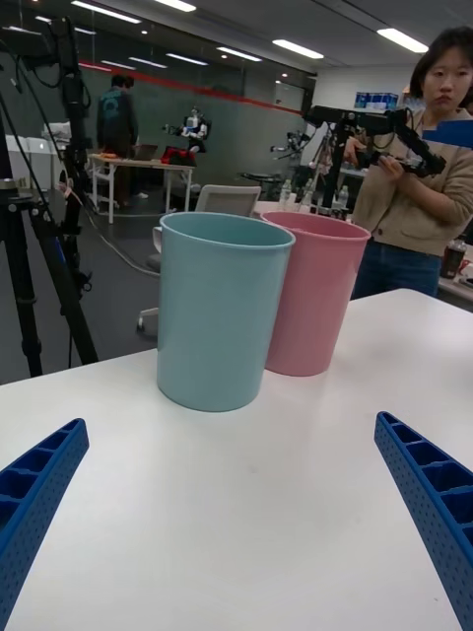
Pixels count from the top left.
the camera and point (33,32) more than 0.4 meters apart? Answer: Yes.
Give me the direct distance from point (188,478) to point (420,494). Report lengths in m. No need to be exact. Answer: 0.28 meters.
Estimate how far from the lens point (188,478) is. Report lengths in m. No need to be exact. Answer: 0.36 meters.
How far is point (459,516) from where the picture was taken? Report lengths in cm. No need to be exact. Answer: 11 centimeters.
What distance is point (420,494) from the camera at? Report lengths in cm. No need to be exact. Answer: 12 centimeters.
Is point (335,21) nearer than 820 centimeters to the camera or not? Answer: Yes.
